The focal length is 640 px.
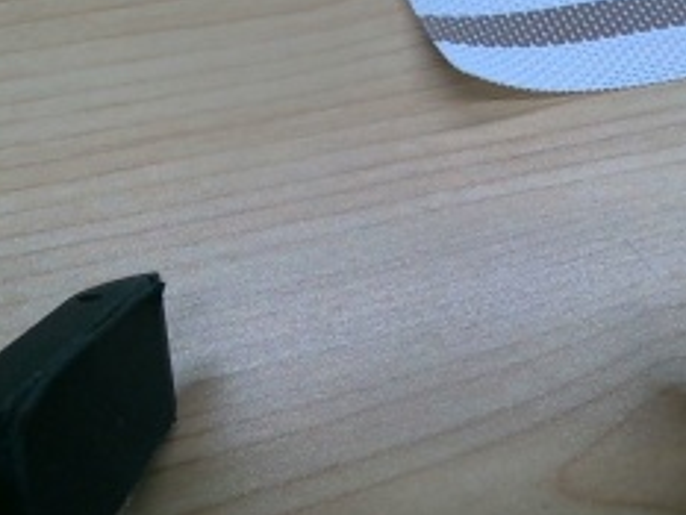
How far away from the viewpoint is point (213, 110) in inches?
5.11

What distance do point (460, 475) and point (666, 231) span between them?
5.8cm

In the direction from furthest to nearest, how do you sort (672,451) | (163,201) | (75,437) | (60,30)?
(60,30), (163,201), (672,451), (75,437)

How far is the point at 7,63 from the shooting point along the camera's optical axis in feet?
0.454

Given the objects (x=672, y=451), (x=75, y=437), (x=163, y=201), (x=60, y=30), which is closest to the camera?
(x=75, y=437)

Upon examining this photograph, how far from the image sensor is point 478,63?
0.126 m

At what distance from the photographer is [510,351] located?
4.03 inches

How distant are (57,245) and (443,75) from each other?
81 millimetres

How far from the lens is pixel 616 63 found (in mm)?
130

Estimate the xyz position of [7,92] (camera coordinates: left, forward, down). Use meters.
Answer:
(0.068, 0.135, -0.033)

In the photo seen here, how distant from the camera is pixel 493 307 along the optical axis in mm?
106

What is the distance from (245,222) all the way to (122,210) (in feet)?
0.075

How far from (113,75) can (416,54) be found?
0.207 ft

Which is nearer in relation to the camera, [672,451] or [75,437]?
[75,437]

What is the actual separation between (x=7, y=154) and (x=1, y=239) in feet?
0.063

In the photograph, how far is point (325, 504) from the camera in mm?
93

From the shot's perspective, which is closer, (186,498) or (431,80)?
(186,498)

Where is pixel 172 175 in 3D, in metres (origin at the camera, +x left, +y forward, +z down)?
(0.032, 0.123, -0.015)

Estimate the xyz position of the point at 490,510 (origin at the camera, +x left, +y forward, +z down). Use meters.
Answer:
(-0.021, 0.091, 0.037)

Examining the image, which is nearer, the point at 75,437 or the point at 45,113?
the point at 75,437

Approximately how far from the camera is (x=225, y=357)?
0.105 metres

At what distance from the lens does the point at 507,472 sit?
93 millimetres
